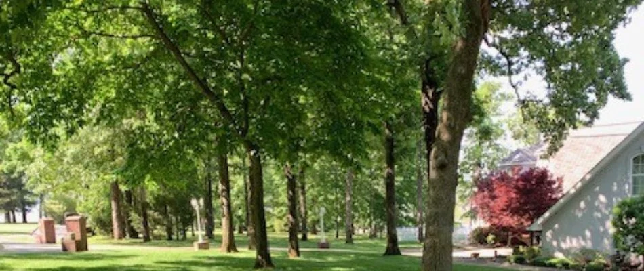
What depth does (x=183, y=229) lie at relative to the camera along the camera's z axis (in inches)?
1391

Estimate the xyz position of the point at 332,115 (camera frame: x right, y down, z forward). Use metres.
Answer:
(0.24, -0.46, 13.58)

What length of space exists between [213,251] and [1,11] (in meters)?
17.4

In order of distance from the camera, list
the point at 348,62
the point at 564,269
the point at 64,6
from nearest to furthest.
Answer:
the point at 64,6 < the point at 348,62 < the point at 564,269

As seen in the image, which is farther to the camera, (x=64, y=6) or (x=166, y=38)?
(x=166, y=38)

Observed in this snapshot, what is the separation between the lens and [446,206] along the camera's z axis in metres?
7.48

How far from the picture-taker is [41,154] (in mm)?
28609

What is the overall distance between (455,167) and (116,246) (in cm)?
2037

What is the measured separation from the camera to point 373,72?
44.8 ft

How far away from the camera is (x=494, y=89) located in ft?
154

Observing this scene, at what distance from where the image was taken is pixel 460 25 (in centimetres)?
690

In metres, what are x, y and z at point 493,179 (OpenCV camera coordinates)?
(8.94, 2.28, 30.59)

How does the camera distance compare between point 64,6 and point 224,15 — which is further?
point 224,15

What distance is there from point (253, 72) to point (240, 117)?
4.28ft

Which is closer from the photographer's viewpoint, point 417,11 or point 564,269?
point 417,11

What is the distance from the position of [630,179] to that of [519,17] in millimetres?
12006

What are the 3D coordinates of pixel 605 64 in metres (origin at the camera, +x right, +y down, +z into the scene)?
(8.23, -2.06, 17.03)

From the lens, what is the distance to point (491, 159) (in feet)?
167

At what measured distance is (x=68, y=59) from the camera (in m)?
15.2

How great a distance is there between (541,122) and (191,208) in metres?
22.3

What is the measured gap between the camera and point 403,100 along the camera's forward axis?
1553 centimetres

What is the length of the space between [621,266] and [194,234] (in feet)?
117

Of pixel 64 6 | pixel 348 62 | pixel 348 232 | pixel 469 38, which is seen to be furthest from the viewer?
pixel 348 232
